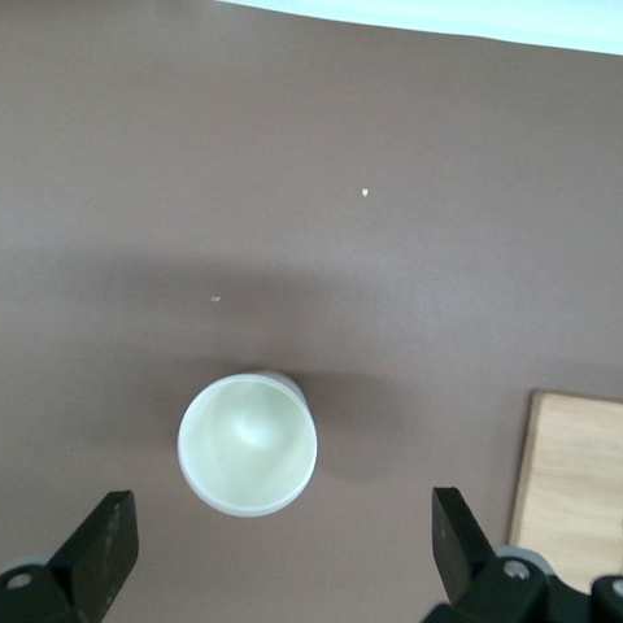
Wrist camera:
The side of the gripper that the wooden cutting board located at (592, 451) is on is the right.
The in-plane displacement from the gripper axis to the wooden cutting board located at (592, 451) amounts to 19.6 cm to the right and 5.1 cm down.
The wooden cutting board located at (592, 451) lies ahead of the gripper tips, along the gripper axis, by 16.2 cm.
